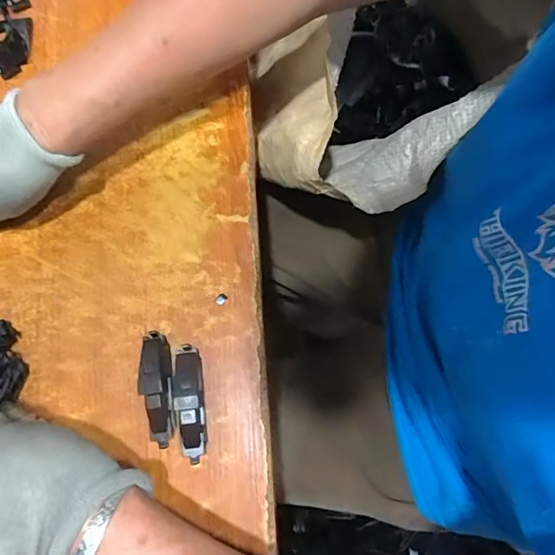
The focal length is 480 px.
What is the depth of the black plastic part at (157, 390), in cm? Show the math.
Edges: (158, 331), (160, 448)
True size: about 8.5 cm
Apparent size = sqrt((160 - 158)^2 + (448 - 331)^2) = 117 px
Distance from the camera = focal length * true size / apparent size = 480 * 8.5 / 117 = 34.9 cm
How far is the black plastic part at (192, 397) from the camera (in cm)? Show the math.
Edges: (184, 345), (193, 465)
True size: about 8.7 cm
Apparent size = sqrt((193 - 184)^2 + (465 - 345)^2) = 120 px
Distance from the camera = focal length * true size / apparent size = 480 * 8.7 / 120 = 34.8 cm
